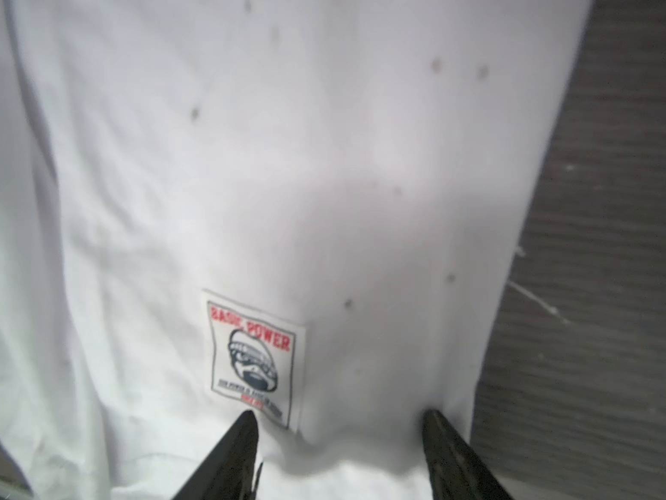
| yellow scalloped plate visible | No. |
